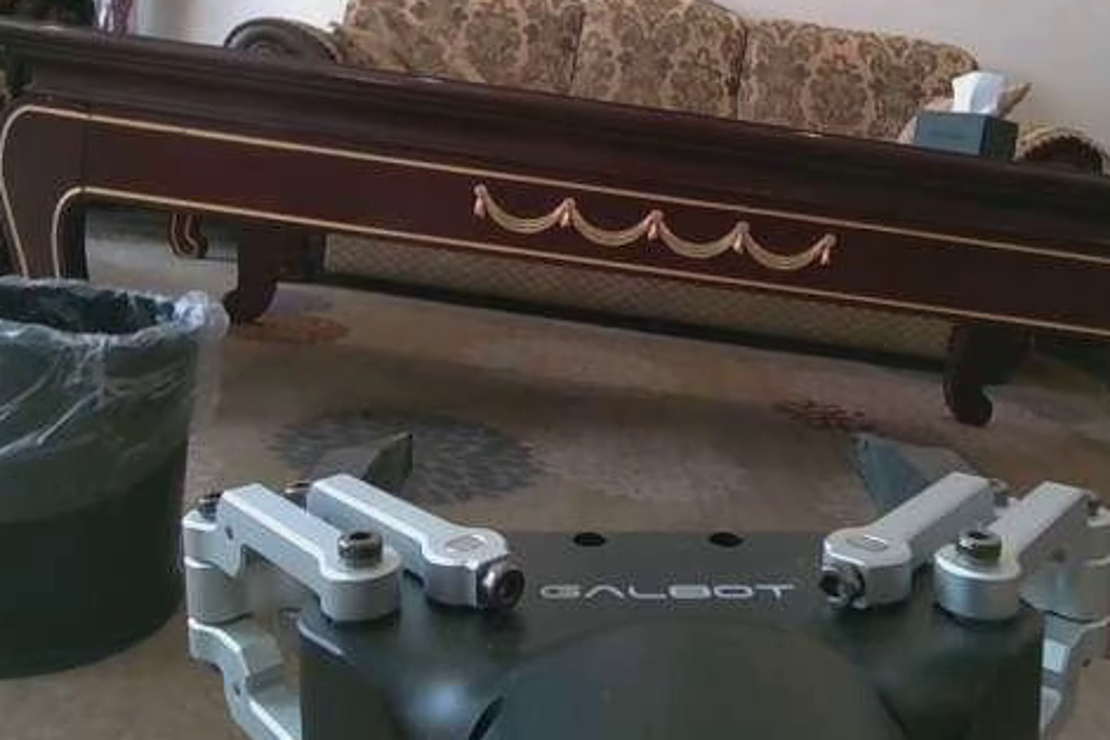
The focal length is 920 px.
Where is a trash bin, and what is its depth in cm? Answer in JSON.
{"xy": [22, 420], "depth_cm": 65.1}
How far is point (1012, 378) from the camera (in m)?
2.368
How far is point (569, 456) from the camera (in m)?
1.333
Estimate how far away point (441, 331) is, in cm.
202.8
